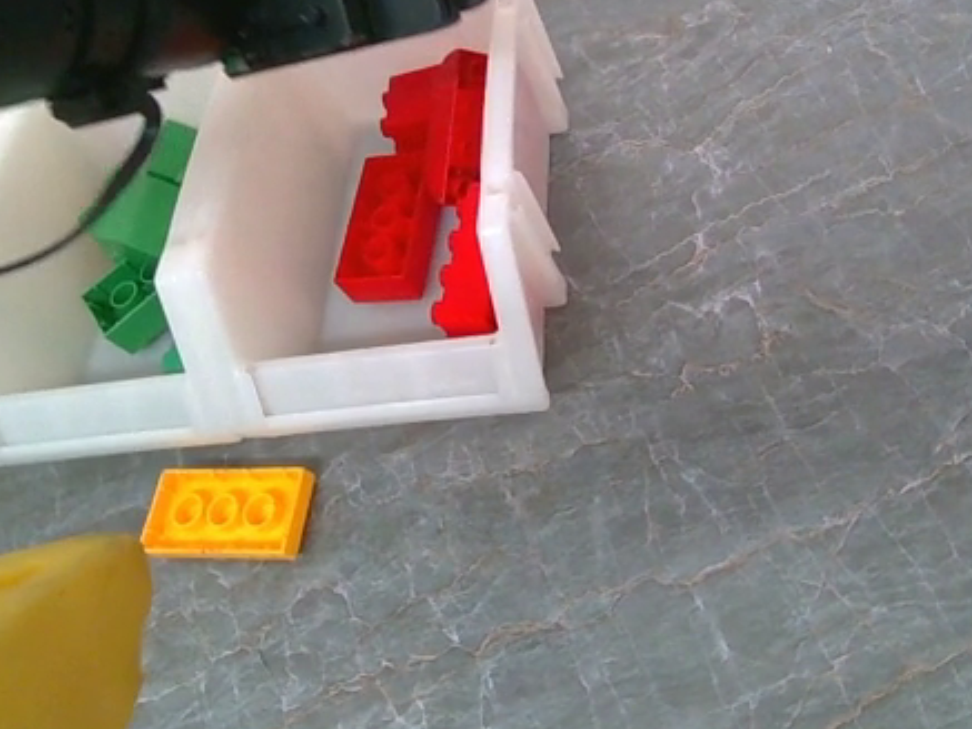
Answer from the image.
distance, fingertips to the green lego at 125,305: 34.8 centimetres.
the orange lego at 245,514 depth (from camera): 32.1 centimetres.
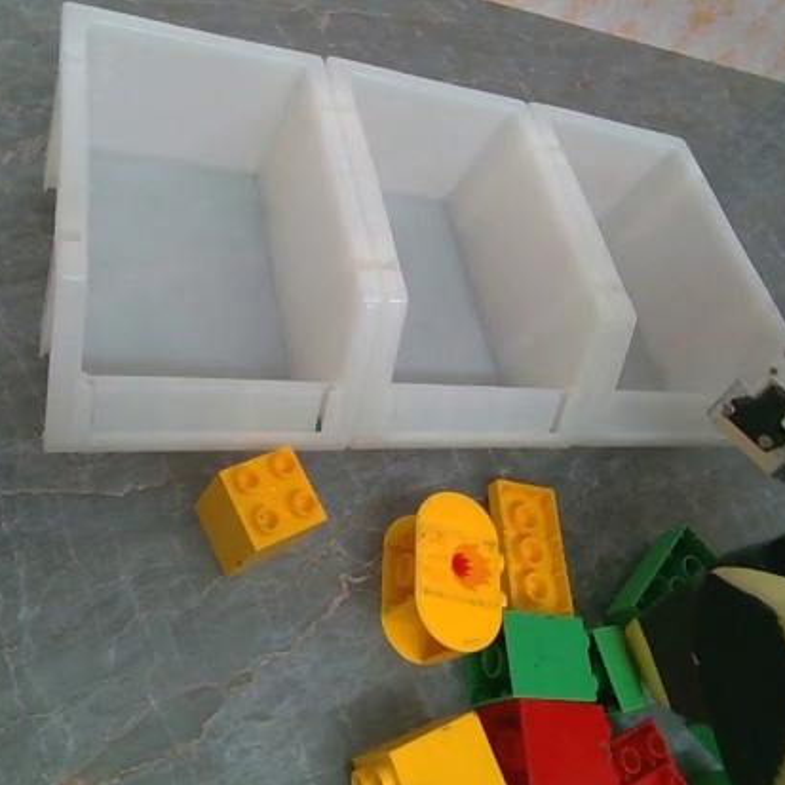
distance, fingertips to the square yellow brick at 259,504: 18.0 centimetres.
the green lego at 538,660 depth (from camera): 28.7 centimetres.
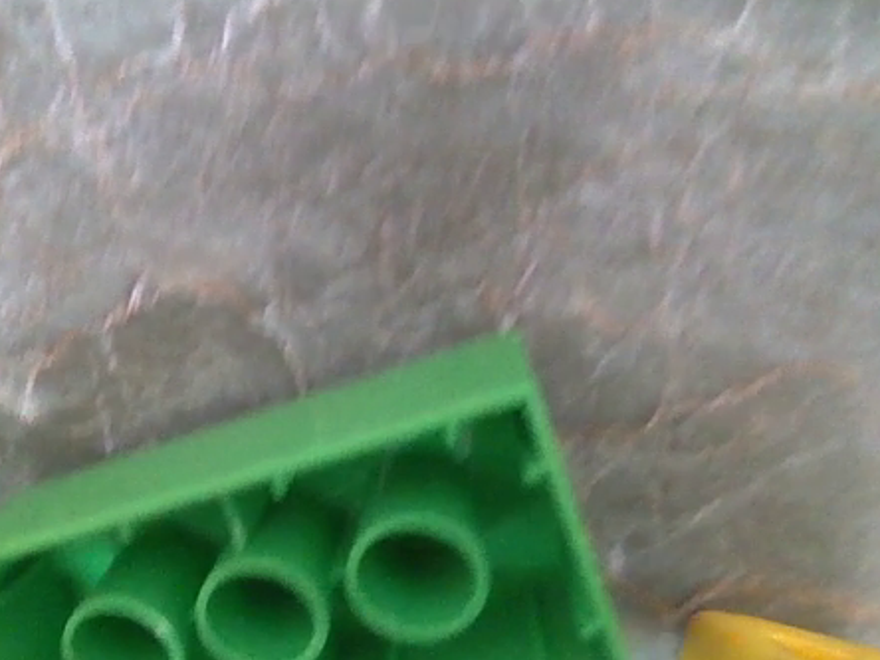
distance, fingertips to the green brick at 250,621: 1.6 centimetres.
